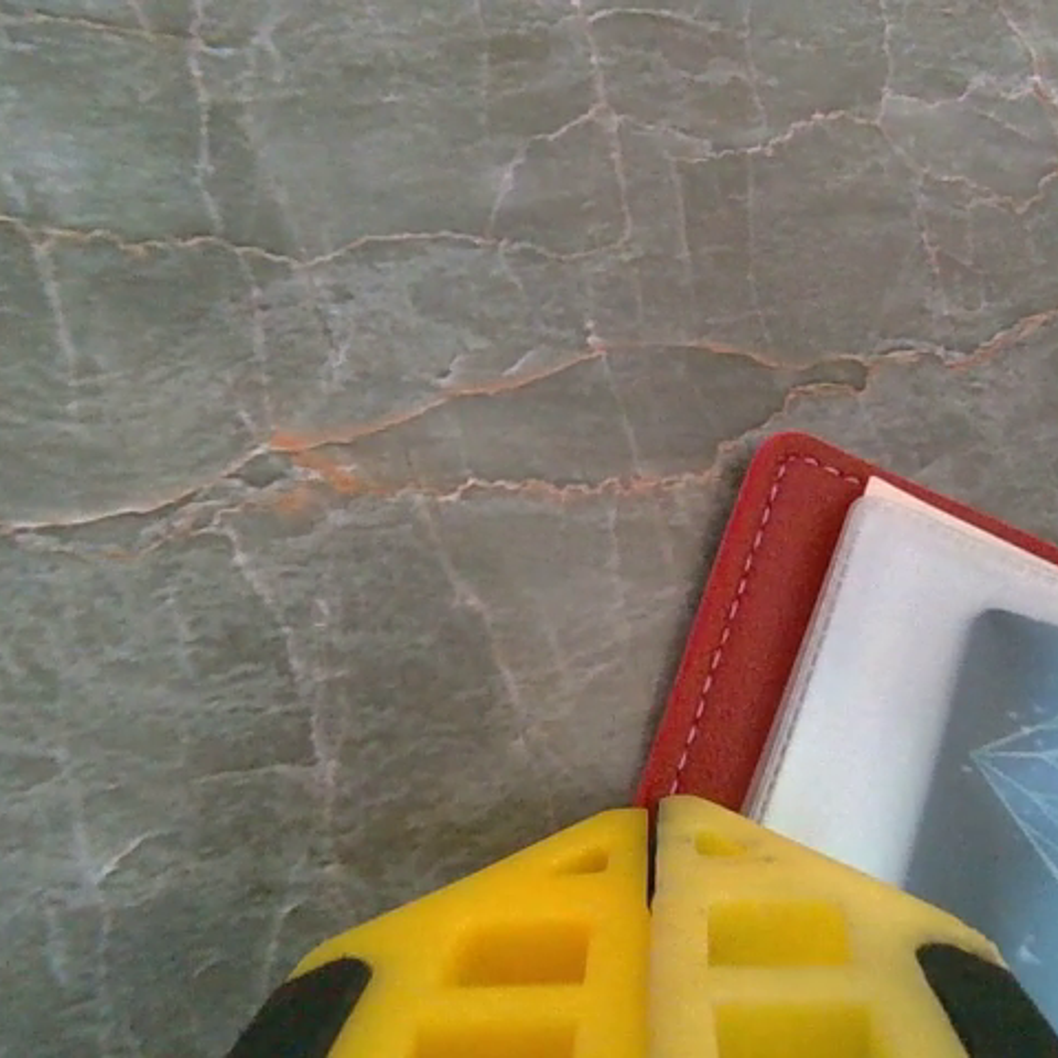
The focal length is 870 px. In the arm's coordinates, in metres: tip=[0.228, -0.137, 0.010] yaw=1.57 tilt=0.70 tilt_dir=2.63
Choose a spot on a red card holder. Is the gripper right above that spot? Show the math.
Red card holder: at (739, 622)
Spot straight below the gripper: (654, 844)
Offset right in the picture ≈ 0.010 m
Offset up in the picture ≈ 0.024 m
Picture right, in the arm's axes = (cos(yaw), sin(yaw)) = (cos(1.57), sin(1.57)) = (0.001, 1.000)
Picture up, in the arm's axes = (-sin(yaw), cos(yaw)) = (-1.000, 0.001)
Move = offset right × picture right + offset up × picture up = 0.010 × (0.001, 1.000) + 0.024 × (-1.000, 0.001) = (-0.024, 0.010) m
Target = tip + move = (0.228, -0.137) + (-0.024, 0.010) = (0.204, -0.127) m
Distance to move = √((-0.024)² + 0.010²) = 0.026 m
Lined up (within 0.02 m)? 0.026 ≥ 0.02, so no
